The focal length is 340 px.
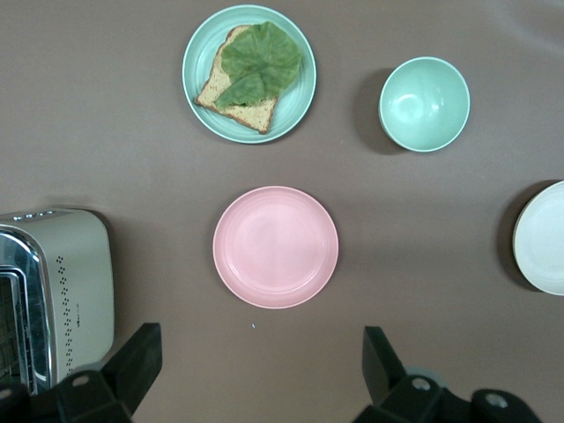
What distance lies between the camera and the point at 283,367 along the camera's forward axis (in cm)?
59.2

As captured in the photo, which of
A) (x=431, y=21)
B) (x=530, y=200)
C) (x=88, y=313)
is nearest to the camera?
(x=88, y=313)

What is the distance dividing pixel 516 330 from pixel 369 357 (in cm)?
61.5

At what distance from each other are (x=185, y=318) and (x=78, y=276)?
0.619 feet

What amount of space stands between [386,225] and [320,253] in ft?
0.394

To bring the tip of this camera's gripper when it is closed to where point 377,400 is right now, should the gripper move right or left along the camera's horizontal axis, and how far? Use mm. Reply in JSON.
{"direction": "right", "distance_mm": 44}

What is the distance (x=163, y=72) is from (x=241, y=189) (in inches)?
8.48

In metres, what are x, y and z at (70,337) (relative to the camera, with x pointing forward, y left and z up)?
(0.429, 0.272, -0.155)

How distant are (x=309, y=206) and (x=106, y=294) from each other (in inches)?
13.57

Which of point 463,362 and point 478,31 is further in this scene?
point 463,362

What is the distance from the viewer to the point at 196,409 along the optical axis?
59.4cm

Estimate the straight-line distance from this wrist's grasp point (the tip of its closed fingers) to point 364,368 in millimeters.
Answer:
48

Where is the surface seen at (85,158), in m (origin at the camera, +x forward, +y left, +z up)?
(0.534, 0.315, 0.090)

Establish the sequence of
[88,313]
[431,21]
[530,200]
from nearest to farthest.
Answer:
[88,313] < [431,21] < [530,200]

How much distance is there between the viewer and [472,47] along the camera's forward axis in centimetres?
54.1

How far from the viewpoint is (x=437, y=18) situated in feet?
1.751

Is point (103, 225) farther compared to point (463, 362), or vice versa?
point (463, 362)

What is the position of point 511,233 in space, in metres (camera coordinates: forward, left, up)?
(0.579, -0.388, -0.030)

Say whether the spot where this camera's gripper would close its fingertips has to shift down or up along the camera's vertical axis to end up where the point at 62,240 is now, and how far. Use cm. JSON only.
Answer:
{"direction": "up", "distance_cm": 3.1}

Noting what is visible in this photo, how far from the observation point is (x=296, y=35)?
0.511 m

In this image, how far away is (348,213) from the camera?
1.853 ft

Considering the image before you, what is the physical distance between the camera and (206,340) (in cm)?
58.0

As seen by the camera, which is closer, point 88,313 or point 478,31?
point 88,313

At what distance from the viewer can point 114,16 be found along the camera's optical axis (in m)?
0.512

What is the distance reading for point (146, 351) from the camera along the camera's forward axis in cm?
13.6

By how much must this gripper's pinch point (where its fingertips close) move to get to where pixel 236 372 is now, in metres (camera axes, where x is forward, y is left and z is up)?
(0.425, 0.073, -0.210)

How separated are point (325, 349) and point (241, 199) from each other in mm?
297
